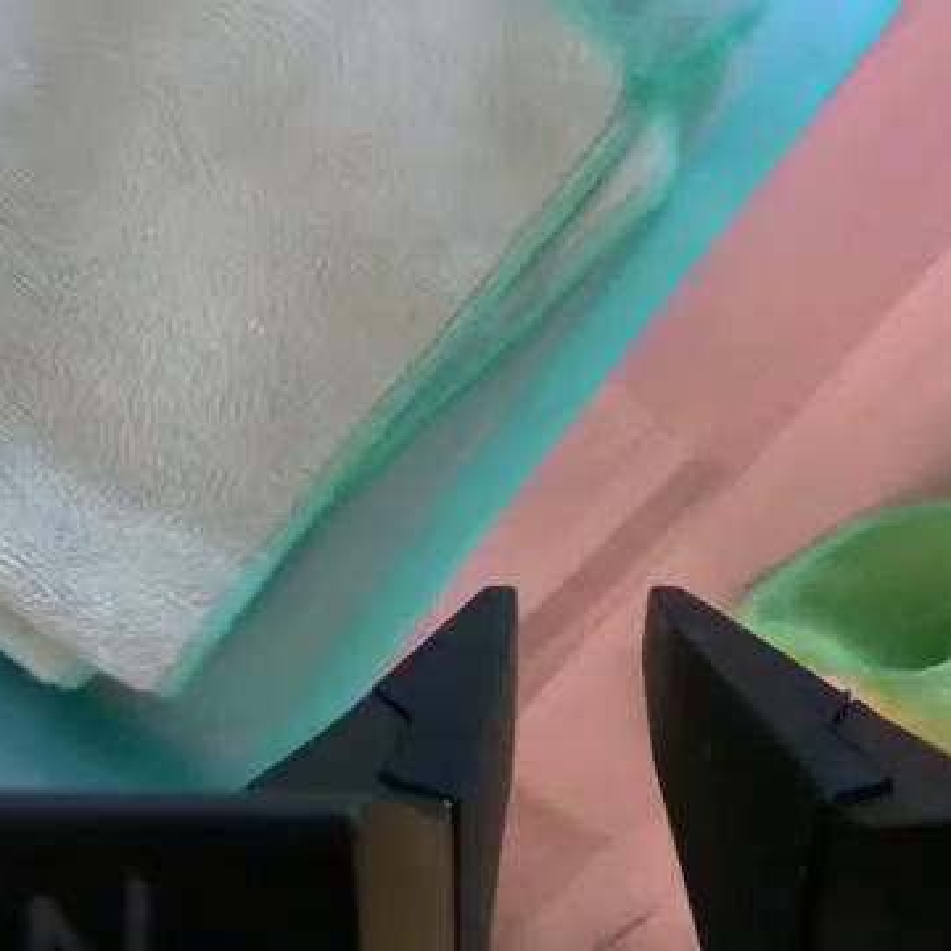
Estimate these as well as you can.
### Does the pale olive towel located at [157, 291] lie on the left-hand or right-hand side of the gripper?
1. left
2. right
1

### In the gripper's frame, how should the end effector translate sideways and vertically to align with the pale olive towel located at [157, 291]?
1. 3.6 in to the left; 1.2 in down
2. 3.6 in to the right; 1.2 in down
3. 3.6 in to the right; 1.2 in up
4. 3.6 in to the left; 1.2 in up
4

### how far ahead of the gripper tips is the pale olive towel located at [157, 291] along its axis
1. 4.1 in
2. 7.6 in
1

